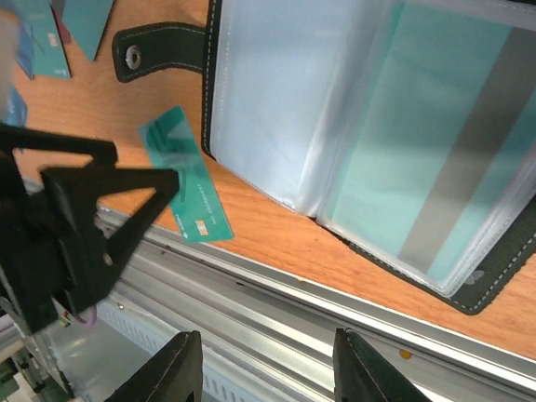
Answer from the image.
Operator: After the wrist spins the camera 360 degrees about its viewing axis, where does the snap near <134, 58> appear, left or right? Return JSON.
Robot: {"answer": "left"}
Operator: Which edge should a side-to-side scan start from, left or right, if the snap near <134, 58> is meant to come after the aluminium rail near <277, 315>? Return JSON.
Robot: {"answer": "right"}
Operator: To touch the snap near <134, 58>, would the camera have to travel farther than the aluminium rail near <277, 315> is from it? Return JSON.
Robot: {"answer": "no"}
